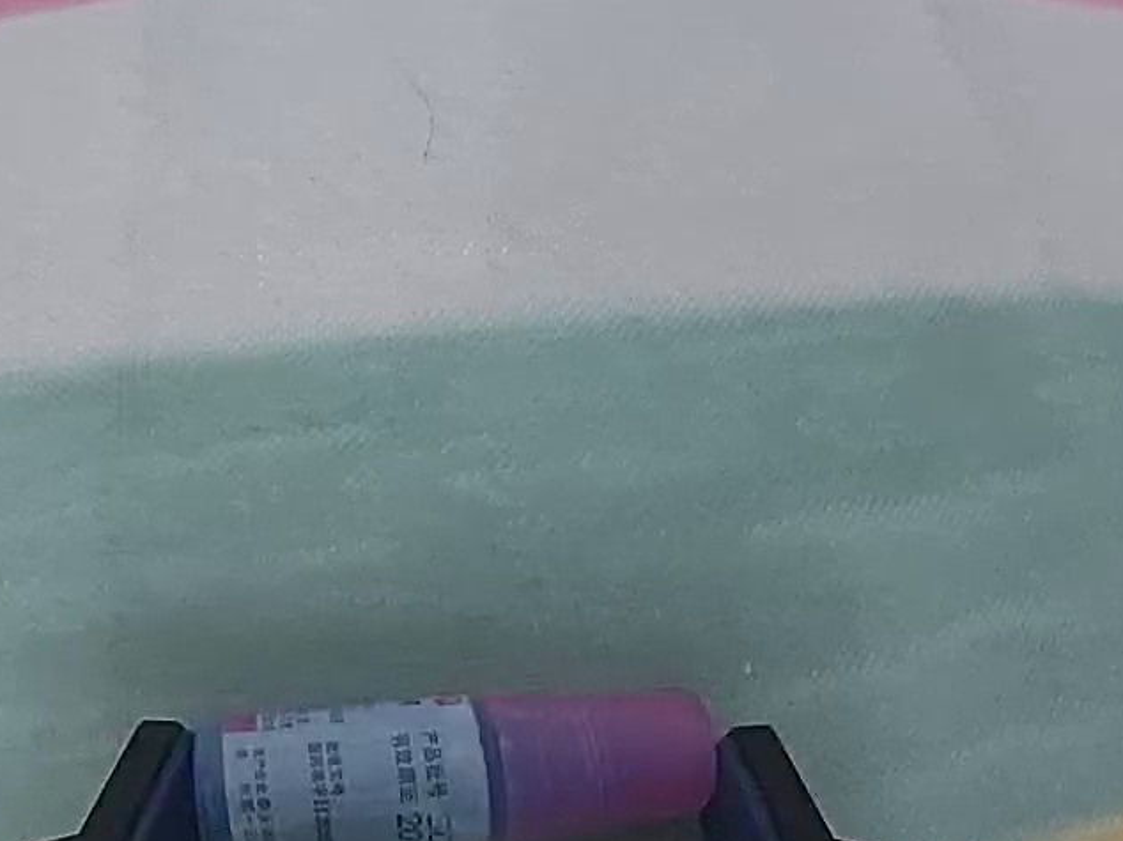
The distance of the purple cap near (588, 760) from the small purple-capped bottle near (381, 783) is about 2.3cm.
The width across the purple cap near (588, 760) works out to 1.5cm.
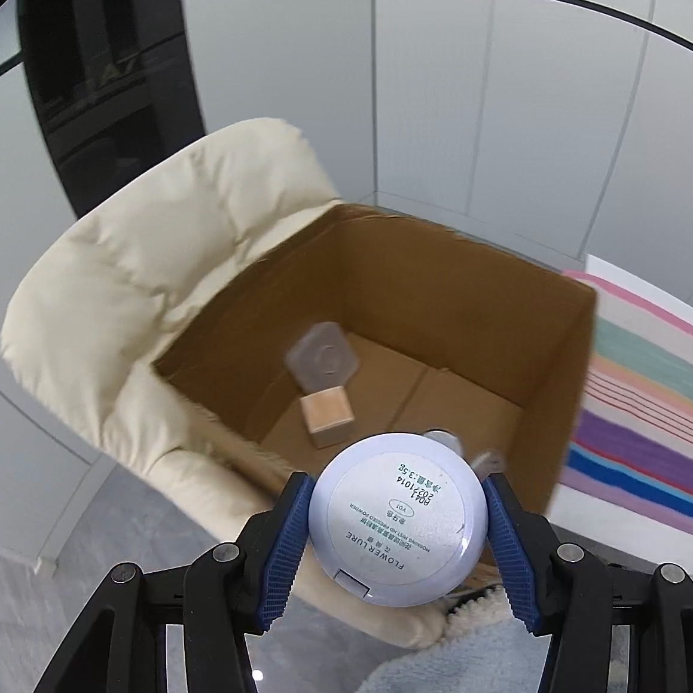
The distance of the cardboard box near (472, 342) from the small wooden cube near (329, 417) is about 19.7cm.
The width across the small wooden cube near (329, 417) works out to 5.5cm.
